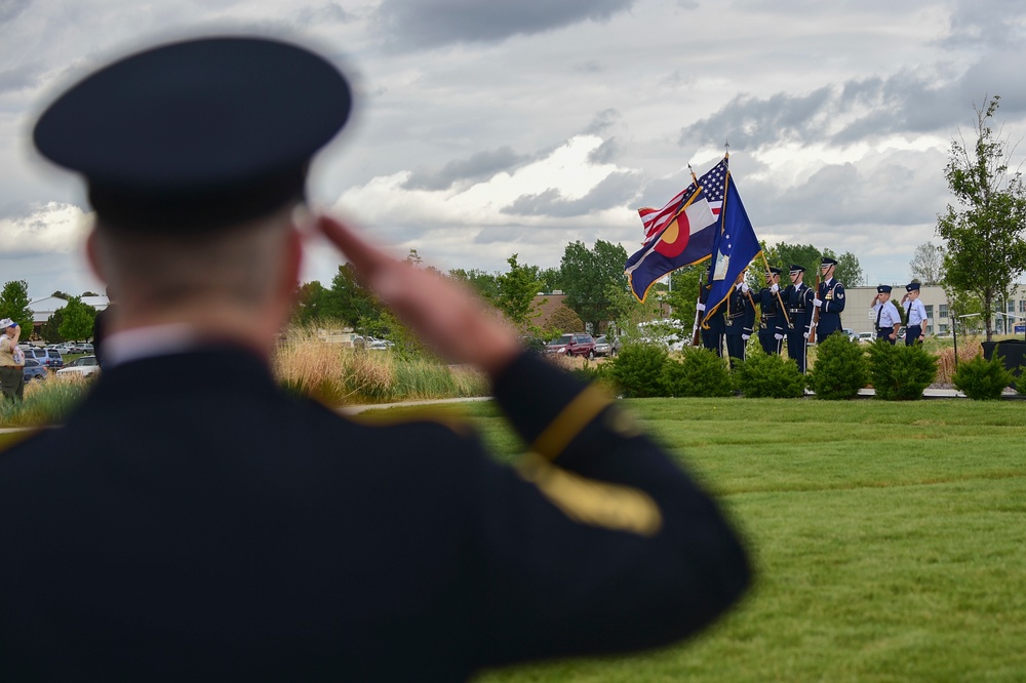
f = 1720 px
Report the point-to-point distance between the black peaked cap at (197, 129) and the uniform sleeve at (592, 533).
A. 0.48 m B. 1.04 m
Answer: A.
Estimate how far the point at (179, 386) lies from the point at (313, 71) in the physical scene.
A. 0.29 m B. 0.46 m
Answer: A.
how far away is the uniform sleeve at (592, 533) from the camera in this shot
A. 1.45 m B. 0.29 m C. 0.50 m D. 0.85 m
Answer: A.
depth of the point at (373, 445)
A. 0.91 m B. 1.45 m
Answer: B.
